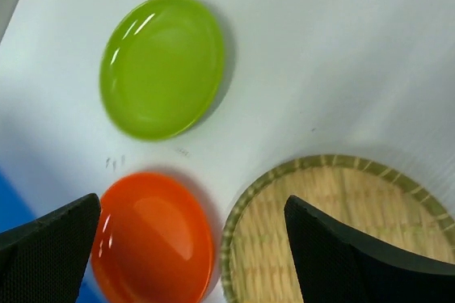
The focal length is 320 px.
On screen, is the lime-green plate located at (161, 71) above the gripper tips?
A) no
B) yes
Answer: B
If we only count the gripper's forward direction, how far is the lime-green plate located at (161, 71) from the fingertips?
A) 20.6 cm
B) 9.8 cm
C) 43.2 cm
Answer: A
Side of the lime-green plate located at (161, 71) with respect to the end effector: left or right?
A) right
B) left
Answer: B
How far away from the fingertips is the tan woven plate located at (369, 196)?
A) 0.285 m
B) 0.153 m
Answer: B
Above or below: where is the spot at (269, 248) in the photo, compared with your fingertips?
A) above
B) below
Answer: B
